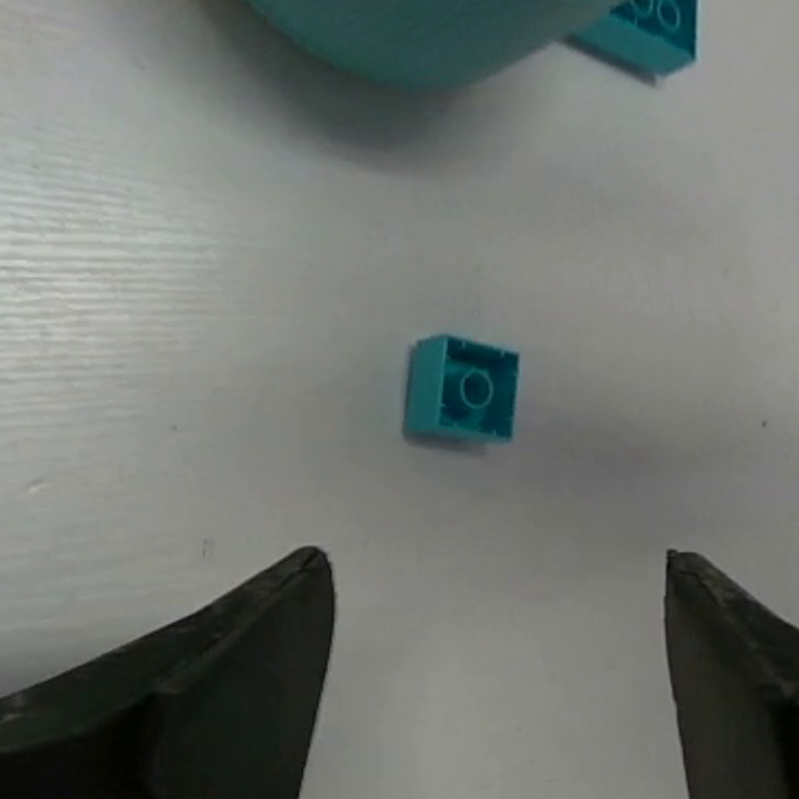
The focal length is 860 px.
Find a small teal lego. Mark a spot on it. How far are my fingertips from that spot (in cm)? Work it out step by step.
Where the fingertips would meet: at (496, 569), depth ≈ 14.9 cm
Small teal lego: at (463, 383), depth ≈ 30.0 cm
Ahead = object depth − fingertip depth = 30.0 − 14.9 = 15.1 cm
Right of the fingertips ≈ -1.7 cm
Down from the fingertips ≈ -4.8 cm
Total distance = √(ahead² + right² + down²) = √(15.1² + (-1.7)² + (-4.8)²) = 15.9 cm
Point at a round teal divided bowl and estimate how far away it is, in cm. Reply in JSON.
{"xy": [396, 12], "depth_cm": 22.5}
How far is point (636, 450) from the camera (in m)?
0.365
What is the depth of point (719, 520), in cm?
39.7
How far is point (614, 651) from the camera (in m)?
0.356
